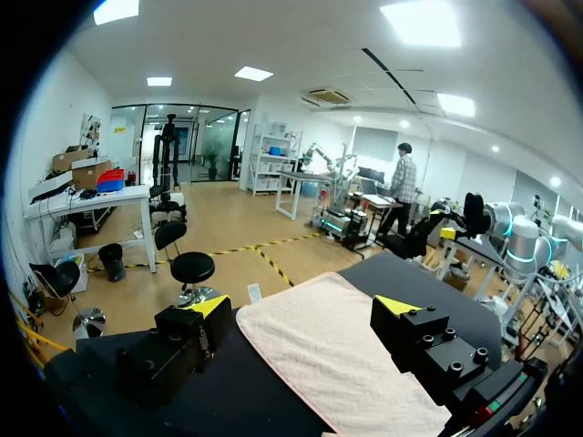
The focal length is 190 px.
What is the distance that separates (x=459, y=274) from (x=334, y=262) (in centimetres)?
153.8

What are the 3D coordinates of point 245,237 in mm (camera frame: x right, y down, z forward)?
(-652, 131, 2264)

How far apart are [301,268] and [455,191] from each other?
3767 mm

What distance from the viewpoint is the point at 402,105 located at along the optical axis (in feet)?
7.771

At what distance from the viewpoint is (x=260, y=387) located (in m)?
0.235

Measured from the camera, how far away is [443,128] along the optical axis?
241.2 cm

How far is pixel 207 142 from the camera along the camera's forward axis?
12.678 feet

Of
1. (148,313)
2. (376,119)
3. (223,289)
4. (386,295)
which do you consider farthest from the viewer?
(376,119)

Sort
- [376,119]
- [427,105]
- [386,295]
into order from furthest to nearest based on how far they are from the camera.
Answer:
[376,119] → [427,105] → [386,295]

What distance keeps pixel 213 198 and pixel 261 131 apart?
1629 millimetres

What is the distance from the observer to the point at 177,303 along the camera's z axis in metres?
1.073

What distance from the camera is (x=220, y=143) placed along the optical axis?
4048 mm

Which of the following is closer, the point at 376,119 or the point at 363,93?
the point at 363,93

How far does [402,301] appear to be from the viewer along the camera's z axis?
0.504 m

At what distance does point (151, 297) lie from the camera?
1.042 meters

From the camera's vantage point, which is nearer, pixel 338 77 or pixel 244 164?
pixel 338 77

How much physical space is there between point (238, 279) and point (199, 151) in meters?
3.676

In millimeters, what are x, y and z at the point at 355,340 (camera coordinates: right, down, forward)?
(124, 254, 361)

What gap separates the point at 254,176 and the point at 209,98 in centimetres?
216.9

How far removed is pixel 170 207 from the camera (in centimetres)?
193.4

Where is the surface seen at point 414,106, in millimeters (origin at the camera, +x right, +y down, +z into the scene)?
(1760, -1839, 2135)

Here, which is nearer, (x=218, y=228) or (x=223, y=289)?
(x=223, y=289)

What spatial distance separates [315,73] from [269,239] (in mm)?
2378
